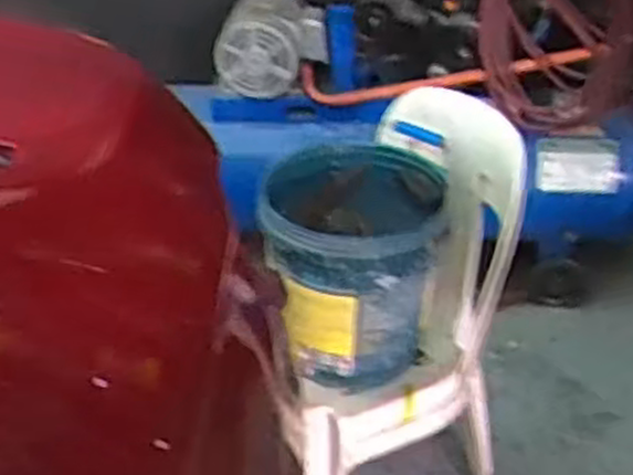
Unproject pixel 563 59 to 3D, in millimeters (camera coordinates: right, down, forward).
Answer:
(658, -475, 2370)

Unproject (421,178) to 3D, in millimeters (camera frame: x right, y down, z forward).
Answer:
(182, -103, 1537)

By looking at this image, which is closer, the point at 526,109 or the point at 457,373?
the point at 457,373

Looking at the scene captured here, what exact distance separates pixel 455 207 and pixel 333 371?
0.397 m

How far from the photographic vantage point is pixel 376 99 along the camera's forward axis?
2248 mm

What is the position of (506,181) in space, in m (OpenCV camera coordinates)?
(0.321, -0.094, 1.499)

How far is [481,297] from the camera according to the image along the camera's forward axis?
1555 mm

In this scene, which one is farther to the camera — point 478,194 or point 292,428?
point 478,194

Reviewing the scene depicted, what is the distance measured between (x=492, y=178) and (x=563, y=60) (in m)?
0.930

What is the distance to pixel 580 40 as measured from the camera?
91.53 inches

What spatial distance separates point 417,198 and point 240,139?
932mm

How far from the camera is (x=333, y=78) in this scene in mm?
2308

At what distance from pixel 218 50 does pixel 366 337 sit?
1.123m

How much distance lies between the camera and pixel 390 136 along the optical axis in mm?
1721

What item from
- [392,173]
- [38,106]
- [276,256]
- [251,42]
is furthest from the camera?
[251,42]

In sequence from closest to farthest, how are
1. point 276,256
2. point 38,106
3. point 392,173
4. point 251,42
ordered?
point 38,106, point 276,256, point 392,173, point 251,42

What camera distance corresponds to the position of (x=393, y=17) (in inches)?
88.75

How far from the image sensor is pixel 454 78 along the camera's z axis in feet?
7.673

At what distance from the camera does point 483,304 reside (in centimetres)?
153.7

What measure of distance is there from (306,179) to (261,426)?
67.7 centimetres

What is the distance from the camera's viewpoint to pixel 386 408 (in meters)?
1.494

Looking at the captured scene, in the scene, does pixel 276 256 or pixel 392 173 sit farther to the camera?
pixel 392 173

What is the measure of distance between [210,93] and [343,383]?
1116mm
